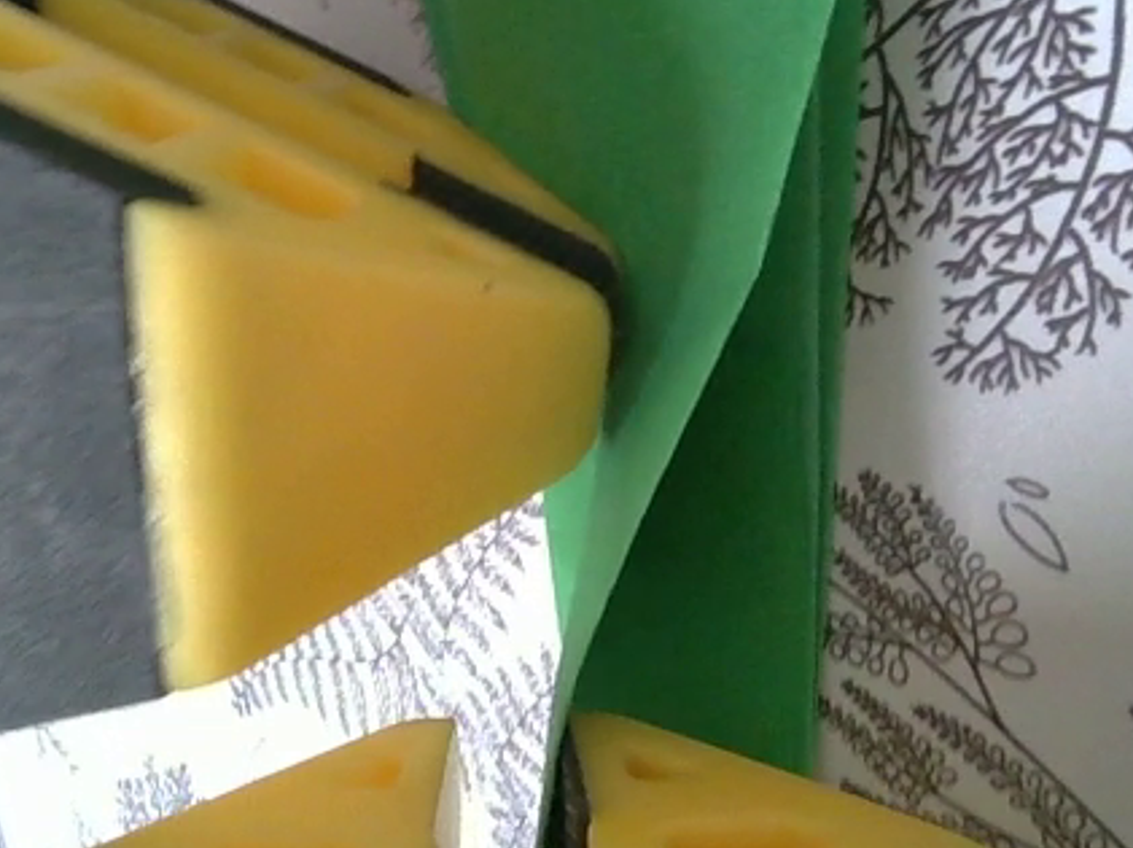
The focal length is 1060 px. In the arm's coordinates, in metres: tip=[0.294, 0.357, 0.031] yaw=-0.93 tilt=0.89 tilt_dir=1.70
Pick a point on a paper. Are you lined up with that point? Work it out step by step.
Paper: pixel (679, 122)
Going straight down, the gripper lands at: (648, 706)
Error right in the image: about 0.010 m
Error up in the image: about 0.056 m
Image right, in the arm's axes = (cos(yaw), sin(yaw)) = (cos(-0.93), sin(-0.93)) = (0.598, -0.802)
Image up, in the arm's axes = (-sin(yaw), cos(yaw)) = (0.802, 0.598)
Move = error right * image right + error up * image up = 0.010 * (0.598, -0.802) + 0.056 * (0.802, 0.598) = (0.051, 0.025) m
Goal = tip + move = (0.294, 0.357) + (0.051, 0.025) = (0.345, 0.382) m
Distance to move = sqrt(0.051^2 + 0.025^2) = 0.057 m
Lined up (within 0.02 m)? 0.057 >= 0.02, so no
